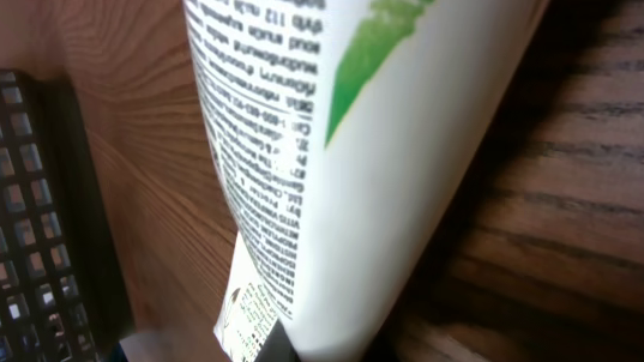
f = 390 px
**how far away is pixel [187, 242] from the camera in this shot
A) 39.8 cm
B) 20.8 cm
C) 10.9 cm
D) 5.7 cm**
B)

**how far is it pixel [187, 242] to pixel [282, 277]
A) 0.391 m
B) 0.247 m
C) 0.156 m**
C)

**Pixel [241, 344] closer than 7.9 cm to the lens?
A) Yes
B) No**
B)

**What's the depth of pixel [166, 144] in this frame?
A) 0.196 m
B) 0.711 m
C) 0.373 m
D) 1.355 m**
A)

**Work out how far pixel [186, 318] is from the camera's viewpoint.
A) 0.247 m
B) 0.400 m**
A)

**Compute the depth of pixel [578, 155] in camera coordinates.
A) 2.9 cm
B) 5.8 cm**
B)

